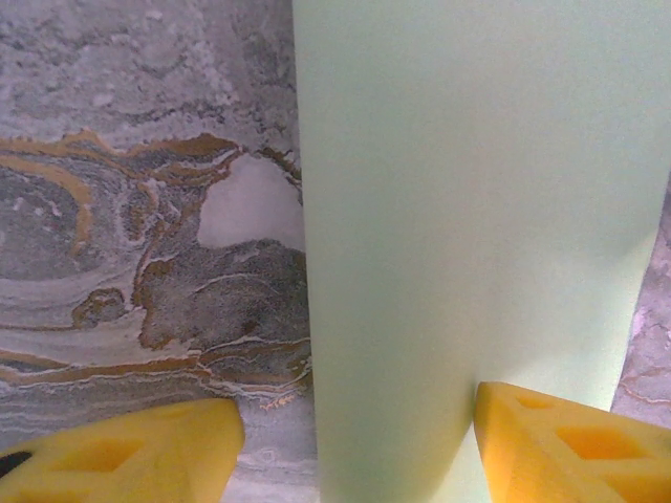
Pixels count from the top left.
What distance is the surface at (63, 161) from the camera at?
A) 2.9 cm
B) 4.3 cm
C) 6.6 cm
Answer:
C)
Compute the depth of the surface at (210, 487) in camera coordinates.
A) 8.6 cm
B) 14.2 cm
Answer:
A)
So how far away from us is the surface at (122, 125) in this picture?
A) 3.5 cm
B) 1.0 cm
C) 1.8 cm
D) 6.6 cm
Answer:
D)
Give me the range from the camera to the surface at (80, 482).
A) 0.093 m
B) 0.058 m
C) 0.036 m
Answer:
B)
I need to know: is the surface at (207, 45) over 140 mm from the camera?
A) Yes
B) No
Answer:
B)
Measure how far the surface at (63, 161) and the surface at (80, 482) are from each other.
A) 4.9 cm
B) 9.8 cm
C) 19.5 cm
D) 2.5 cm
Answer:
A)
